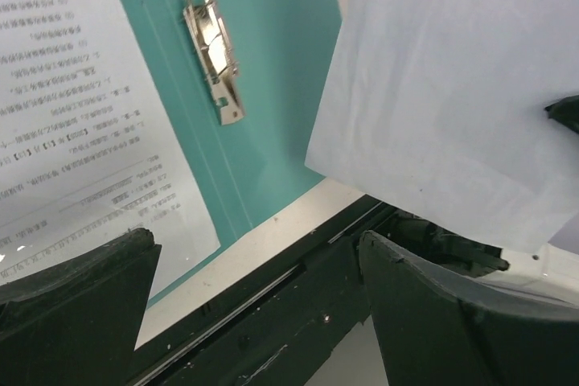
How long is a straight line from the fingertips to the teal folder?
7.6 inches
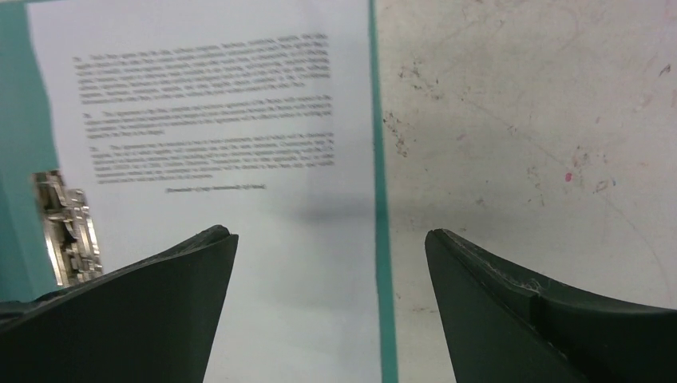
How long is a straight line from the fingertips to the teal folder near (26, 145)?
9.0 inches
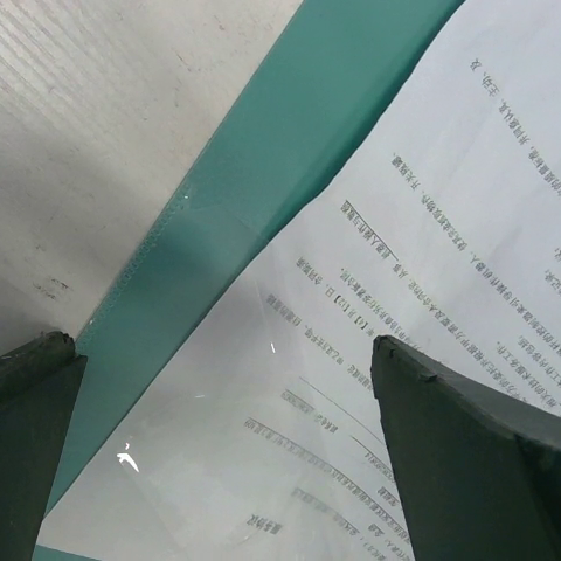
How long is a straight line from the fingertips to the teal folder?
4.1 inches
